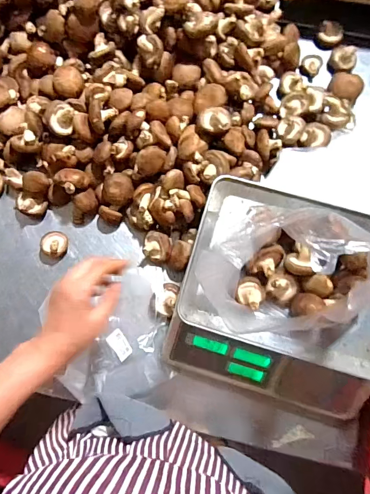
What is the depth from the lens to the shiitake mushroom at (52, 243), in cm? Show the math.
Edges: (39, 244), (69, 244)
Physical size across the view ≈ 5.3 cm
Apparent size = 69 - 39 = 30 px
Focal length ≈ 370 px
Distance from the camera = focal length × physical size / apparent size = 370 × 5.3 / 30 = 65.4 cm
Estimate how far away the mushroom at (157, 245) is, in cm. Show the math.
Edges: (157, 231), (157, 264)
Physical size across the view ≈ 5.8 cm
Apparent size = 264 - 231 = 33 px
Distance from the camera = focal length × physical size / apparent size = 370 × 5.8 / 33 = 65.0 cm
